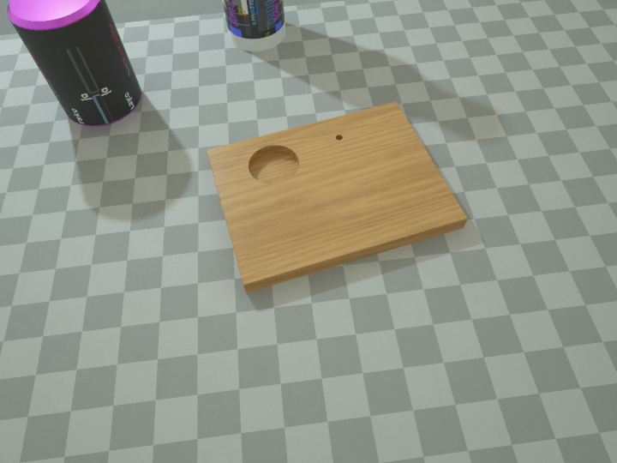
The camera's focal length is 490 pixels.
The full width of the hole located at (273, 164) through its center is 1.7 inches.
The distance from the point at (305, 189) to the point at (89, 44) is 8.3 inches.
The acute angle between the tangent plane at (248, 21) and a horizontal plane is 90 degrees.
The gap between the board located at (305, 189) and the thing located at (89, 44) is 3.9 inches.
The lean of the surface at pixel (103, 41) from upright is 0 degrees.
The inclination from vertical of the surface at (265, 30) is 0 degrees.
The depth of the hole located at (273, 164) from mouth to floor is 0.4 inches.
